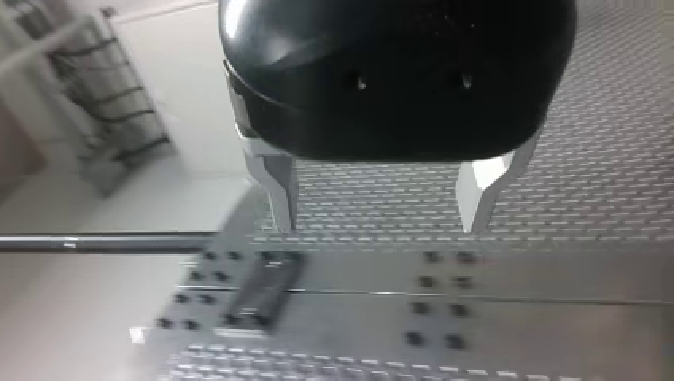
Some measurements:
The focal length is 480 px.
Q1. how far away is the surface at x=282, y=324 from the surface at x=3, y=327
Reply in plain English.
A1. My estimate is 1.65 m.

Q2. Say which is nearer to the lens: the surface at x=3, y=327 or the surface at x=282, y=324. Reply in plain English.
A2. It looks like the surface at x=282, y=324 is nearer.

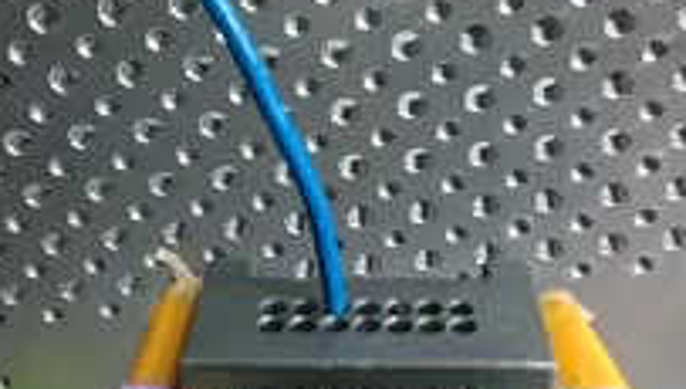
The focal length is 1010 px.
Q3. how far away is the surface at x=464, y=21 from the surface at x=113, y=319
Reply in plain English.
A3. My estimate is 0.16 m.

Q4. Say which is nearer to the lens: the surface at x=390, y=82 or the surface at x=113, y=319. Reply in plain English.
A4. It looks like the surface at x=390, y=82 is nearer.

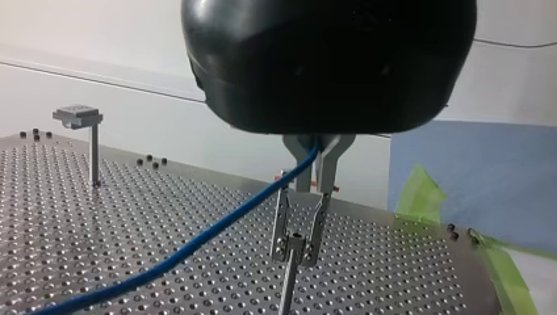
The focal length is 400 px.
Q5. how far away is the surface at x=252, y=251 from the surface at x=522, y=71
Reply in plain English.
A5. My estimate is 0.95 m.

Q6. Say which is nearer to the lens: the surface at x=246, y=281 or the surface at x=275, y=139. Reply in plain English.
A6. It looks like the surface at x=246, y=281 is nearer.

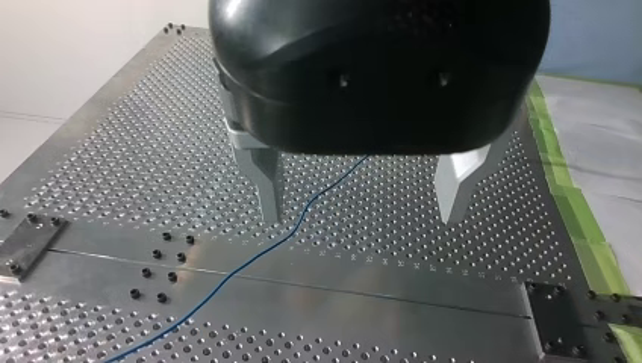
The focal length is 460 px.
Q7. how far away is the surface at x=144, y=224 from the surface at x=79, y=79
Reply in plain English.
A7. My estimate is 1.45 m.

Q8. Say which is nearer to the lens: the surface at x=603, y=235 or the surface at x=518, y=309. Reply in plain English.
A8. It looks like the surface at x=518, y=309 is nearer.

